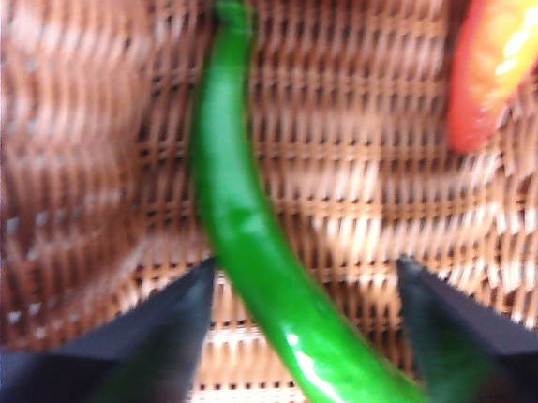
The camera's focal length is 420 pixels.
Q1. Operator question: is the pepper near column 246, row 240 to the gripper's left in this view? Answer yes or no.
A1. Yes

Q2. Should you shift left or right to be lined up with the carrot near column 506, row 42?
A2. Right

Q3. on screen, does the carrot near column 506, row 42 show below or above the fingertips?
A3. Above

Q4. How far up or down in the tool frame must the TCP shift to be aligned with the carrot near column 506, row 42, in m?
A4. 0.066 m up

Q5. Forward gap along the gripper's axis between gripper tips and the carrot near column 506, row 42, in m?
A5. Approximately 0.023 m

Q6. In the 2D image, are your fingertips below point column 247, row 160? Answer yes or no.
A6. Yes

